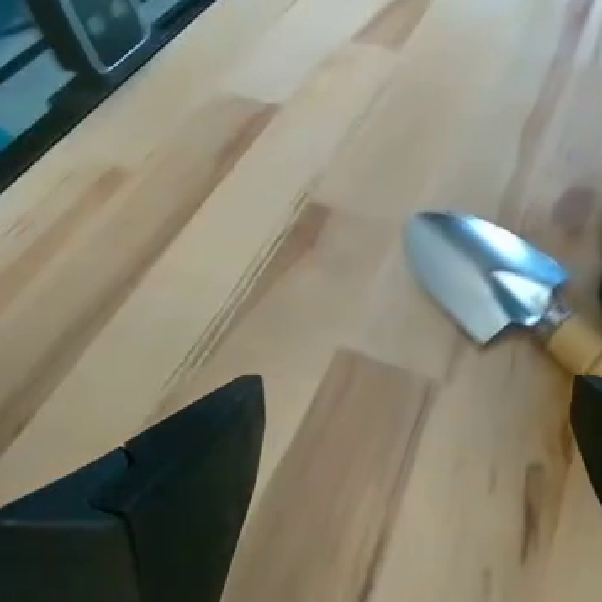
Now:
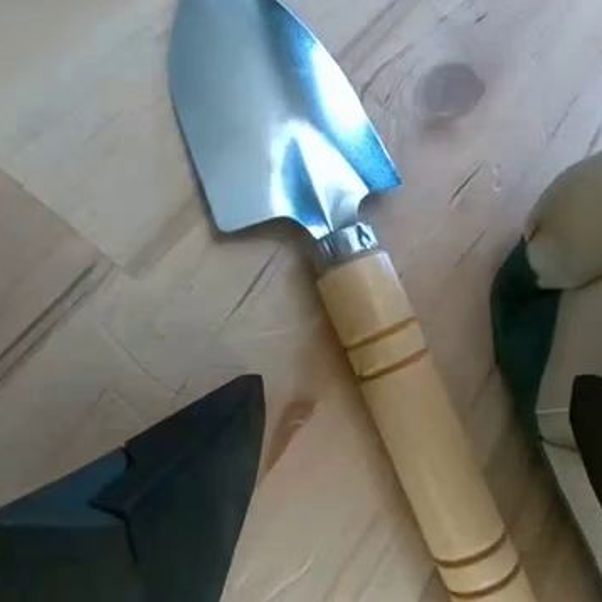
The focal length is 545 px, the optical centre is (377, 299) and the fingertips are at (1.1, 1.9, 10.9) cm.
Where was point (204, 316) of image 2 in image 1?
[493, 393]
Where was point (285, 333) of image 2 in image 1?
[540, 385]
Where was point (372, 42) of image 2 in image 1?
[513, 201]
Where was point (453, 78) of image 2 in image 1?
[572, 198]
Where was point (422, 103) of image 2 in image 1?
[560, 222]
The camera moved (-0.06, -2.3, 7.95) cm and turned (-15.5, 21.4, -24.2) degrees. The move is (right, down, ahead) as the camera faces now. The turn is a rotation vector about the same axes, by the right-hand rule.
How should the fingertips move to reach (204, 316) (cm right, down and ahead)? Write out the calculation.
Same point in image 1: (493, 393)
Lens distortion: small
With the camera's turn undone = (493, 393) rotated by (15.5, -21.4, 24.2) degrees = (274, 243)
Disparity in y = 243 - 316 = -73 px
Pixels from centre = 243 - 299 = -56 px
Depth = (focal length * move down - pixels from centre * move ahead) / disparity = (545 * (-2.3) - (-56) * 7.95) / (-73) = (-1253.5 - (-445.2)) / (-73) = -808.3 / (-73) = 11.1 cm
Right of the camera = (x - centre x) * depth / focal length = (204 - 377) * 11.1 / 545 = -3.5 cm
Down from the camera = (y - centre y) * depth / focal length = (316 - 299) * 11.1 / 545 = 0.3 cm
Offset = (right, down, depth) - fingertips = (-3.5, 0.3, 11.1) - (1.1, 1.9, 10.9) = (-4.6, -1.6, 0.2) cm
Is that point where the fingertips would close? maybe
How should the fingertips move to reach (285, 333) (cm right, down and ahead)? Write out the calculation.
Same point in image 1: (540, 385)
Lens distortion: small
With the camera's turn undone = (540, 385) rotated by (15.5, -21.4, 24.2) degrees = (319, 253)
Disparity in y = 253 - 333 = -80 px
Pixels from centre = 253 - 299 = -46 px
Depth = (focal length * move down - pixels from centre * move ahead) / disparity = (545 * (-2.3) - (-46) * 7.95) / (-80) = (-1253.5 - (-365.7)) / (-80) = -887.8 / (-80) = 11.1 cm
Right of the camera = (x - centre x) * depth / focal length = (285 - 377) * 11.1 / 545 = -1.9 cm
Down from the camera = (y - centre y) * depth / focal length = (333 - 299) * 11.1 / 545 = 0.7 cm
Offset = (right, down, depth) - fingertips = (-1.9, 0.7, 11.1) - (1.1, 1.9, 10.9) = (-3.0, -1.2, 0.2) cm
Is that point where the fingertips would close? maybe
